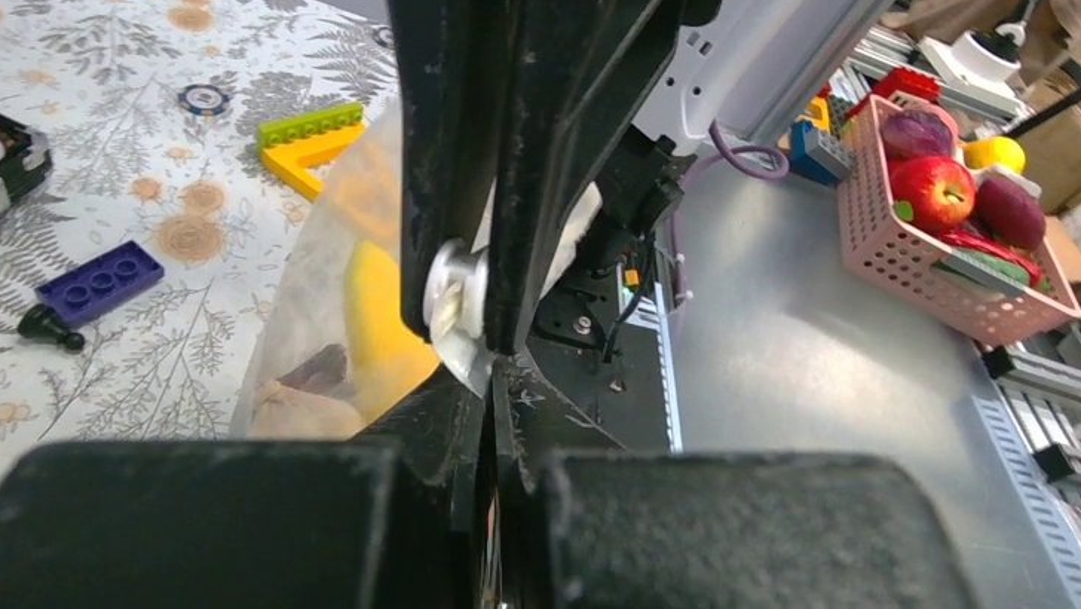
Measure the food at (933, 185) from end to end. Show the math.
Physical span ≈ 8.0 cm
Edges: (933, 156), (933, 233)
Span in the image = 233 − 156 = 77 px
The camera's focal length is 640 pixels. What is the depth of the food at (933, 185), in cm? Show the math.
Distance = focal length × physical span / span in the image = 640 × 8.0 / 77 = 66.5 cm
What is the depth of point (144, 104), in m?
0.52
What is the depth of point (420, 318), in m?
0.11
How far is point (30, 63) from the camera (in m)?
0.51
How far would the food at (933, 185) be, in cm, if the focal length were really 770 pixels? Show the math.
Distance = focal length × physical span / span in the image = 770 × 8.0 / 77 = 80.0 cm
